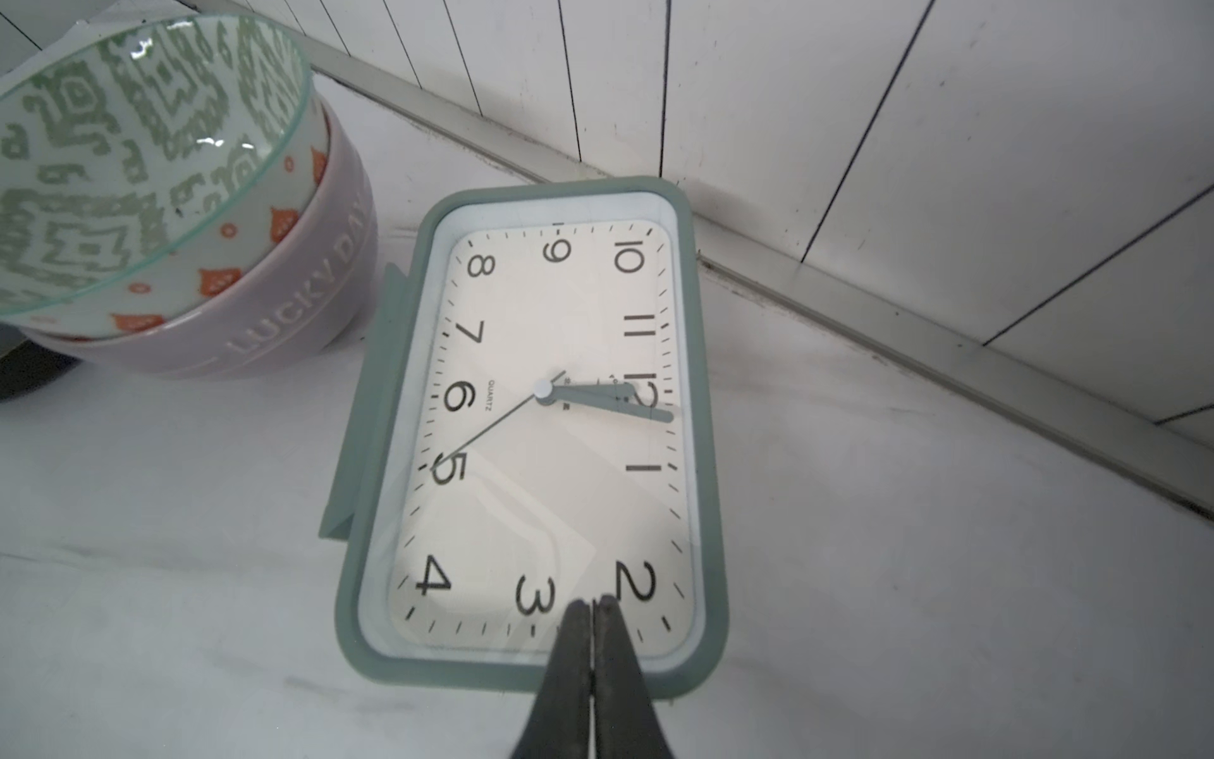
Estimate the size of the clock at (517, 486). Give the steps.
Real size ≈ 14.7 cm
Edge pixels: (493, 189), (534, 688)
Apparent size = sqrt((534 - 493)^2 + (688 - 189)^2) = 501 px
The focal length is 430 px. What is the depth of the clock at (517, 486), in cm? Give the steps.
Depth = focal length * real size / apparent size = 430 * 14.7 / 501 = 12.6 cm
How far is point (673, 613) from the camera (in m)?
0.105
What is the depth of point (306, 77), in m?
0.129
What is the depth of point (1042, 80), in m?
0.109
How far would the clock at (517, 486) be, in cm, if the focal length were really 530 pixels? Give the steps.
Depth = focal length * real size / apparent size = 530 * 14.7 / 501 = 15.6 cm
